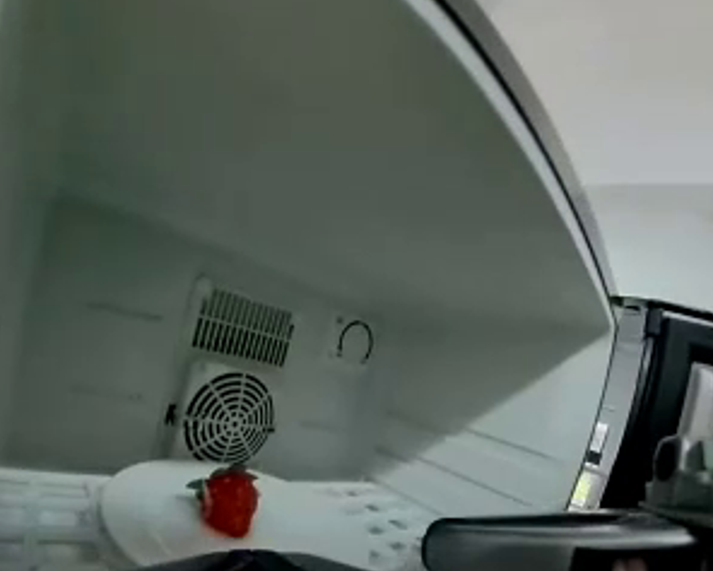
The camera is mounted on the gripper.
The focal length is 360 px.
### What's the camera's distance to point (x=451, y=107)? [cm]
11.1 centimetres

### How do point (x=458, y=442) and point (x=143, y=169) compare, which is closer to the camera?
point (x=143, y=169)

### Checking: how far is point (x=451, y=107) from point (x=458, y=442)? [cm]
29.1 centimetres

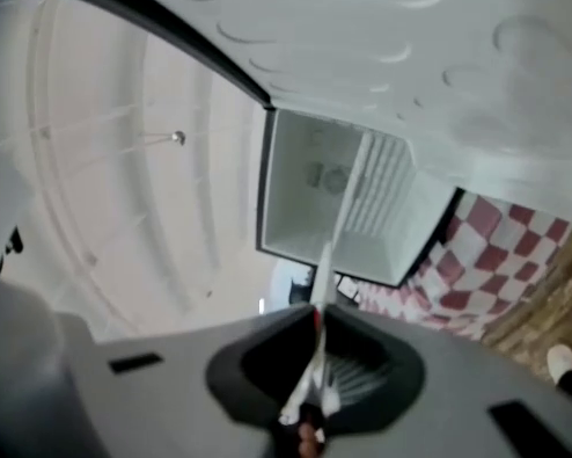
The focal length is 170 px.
### What's the camera's distance to point (x=416, y=260)? [cm]
41.2 centimetres

### How do point (x=410, y=286) and point (x=367, y=235) compare, which is closer to the camera?
point (x=410, y=286)

### Checking: how far is point (x=410, y=286) from point (x=290, y=94)? [cm]
59.1 centimetres

